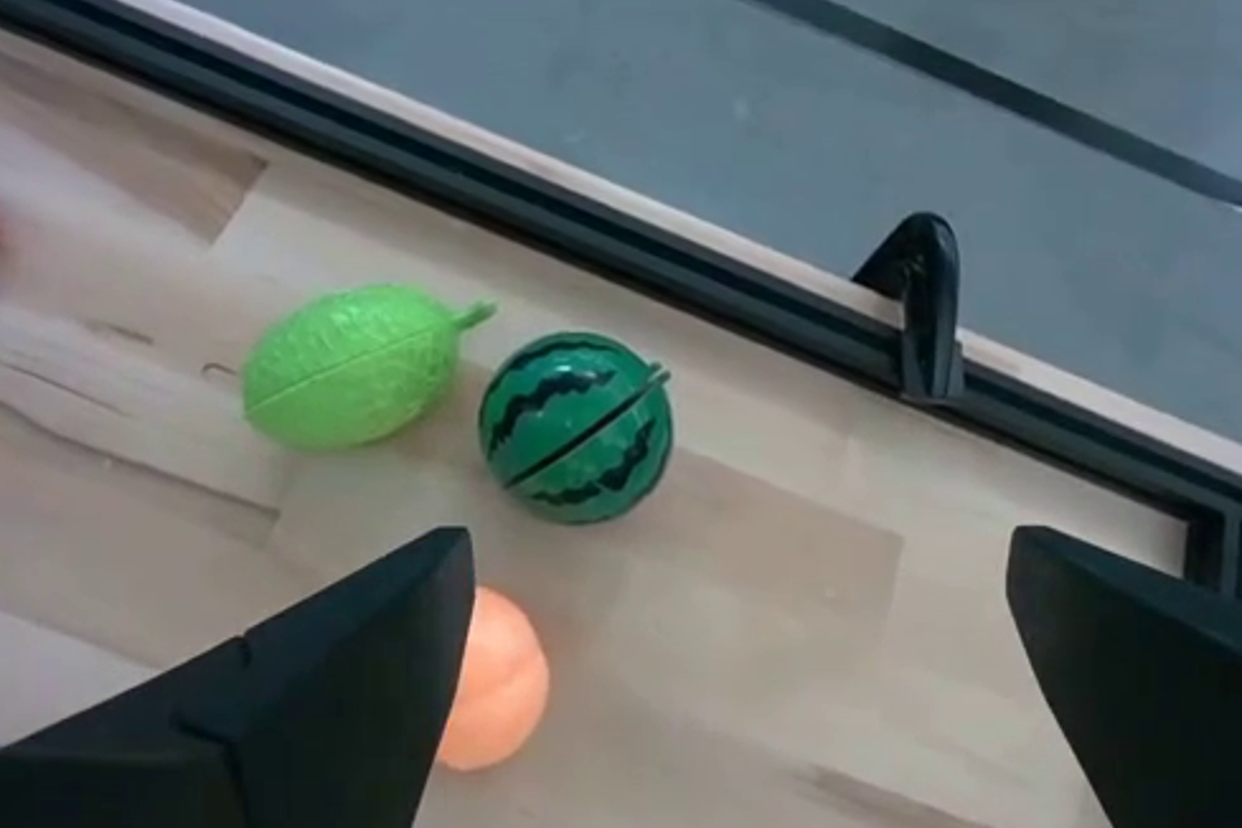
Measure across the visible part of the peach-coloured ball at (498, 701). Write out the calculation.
True size: about 4.5 cm
Endpoints: (482, 767), (520, 612)
Size in pixels = sqrt((520 - 482)^2 + (767 - 612)^2) = 160 px
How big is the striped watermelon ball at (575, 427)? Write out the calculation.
True size: about 5.9 cm
Endpoints: (478, 427), (671, 427)
Size in pixels = 671 - 478 = 193 px
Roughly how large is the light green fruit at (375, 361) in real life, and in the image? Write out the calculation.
True size: about 6.5 cm
Endpoints: (245, 394), (457, 341)
Size in pixels = sqrt((457 - 245)^2 + (394 - 341)^2) = 219 px
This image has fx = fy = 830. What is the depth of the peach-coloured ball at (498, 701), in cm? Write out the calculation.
Distance from the camera = focal length * true size / size in pixels = 830 * 4.5 / 160 = 23.3 cm
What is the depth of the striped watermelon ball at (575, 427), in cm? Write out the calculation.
Distance from the camera = focal length * true size / size in pixels = 830 * 5.9 / 193 = 25.4 cm
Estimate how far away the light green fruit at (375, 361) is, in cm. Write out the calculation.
Distance from the camera = focal length * true size / size in pixels = 830 * 6.5 / 219 = 24.6 cm
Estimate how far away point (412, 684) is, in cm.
8.5
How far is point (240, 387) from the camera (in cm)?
28.3
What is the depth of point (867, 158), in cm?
147.1
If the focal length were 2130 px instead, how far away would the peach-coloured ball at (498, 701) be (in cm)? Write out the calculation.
Distance from the camera = focal length * true size / size in pixels = 2130 * 4.5 / 160 = 59.9 cm
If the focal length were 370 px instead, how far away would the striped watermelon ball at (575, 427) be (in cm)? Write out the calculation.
Distance from the camera = focal length * true size / size in pixels = 370 * 5.9 / 193 = 11.3 cm
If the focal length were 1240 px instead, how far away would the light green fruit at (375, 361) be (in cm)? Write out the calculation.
Distance from the camera = focal length * true size / size in pixels = 1240 * 6.5 / 219 = 36.8 cm
